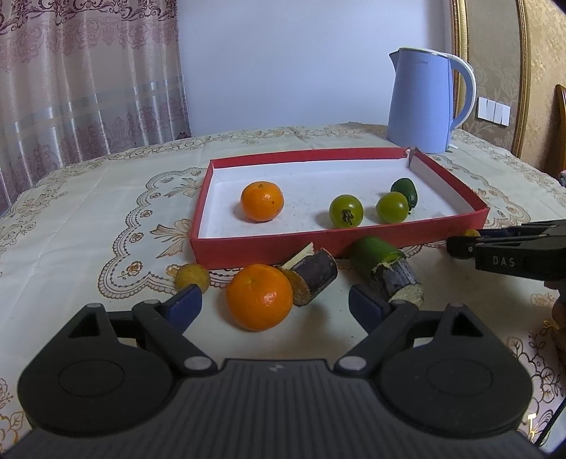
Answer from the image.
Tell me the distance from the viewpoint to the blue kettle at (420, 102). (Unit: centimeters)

44.5cm

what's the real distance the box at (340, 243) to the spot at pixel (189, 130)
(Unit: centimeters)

125.7cm

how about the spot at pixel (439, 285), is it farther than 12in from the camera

no

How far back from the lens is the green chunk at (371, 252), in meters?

0.187m

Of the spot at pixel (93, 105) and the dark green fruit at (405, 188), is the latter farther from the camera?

no

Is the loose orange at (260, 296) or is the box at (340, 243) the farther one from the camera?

the box

